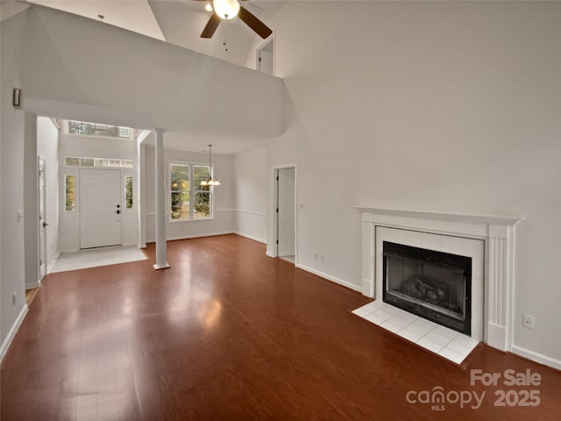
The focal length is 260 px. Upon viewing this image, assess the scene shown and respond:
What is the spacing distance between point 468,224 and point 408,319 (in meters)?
1.33

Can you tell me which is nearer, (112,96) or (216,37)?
(112,96)

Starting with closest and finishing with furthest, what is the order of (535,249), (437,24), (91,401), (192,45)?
(91,401), (535,249), (437,24), (192,45)

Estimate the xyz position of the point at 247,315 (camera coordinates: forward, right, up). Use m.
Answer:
(3.24, -0.42, -1.33)

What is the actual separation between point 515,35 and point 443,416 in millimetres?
3337

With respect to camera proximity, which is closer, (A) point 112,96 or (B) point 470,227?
(B) point 470,227

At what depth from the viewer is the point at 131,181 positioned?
23.8 ft

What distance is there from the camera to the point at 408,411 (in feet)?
5.97

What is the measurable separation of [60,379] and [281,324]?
2.06m

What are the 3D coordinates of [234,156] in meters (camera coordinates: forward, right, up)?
(9.09, -1.64, 1.92)

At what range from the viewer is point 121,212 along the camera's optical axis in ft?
23.3

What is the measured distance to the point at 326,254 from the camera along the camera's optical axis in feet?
15.0

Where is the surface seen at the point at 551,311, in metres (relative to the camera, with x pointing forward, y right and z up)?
(2.30, 2.45, -0.91)

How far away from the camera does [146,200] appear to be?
25.1ft

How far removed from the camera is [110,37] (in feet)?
11.7

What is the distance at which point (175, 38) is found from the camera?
668 cm

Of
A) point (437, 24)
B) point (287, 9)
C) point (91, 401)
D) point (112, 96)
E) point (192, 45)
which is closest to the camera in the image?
point (91, 401)

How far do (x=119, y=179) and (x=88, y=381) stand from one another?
6160 millimetres

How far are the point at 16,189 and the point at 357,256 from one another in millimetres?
4447

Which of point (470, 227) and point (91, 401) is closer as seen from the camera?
point (91, 401)

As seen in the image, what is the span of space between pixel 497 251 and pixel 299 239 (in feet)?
10.4

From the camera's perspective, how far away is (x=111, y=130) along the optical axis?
277 inches

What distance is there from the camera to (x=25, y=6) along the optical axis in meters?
3.00
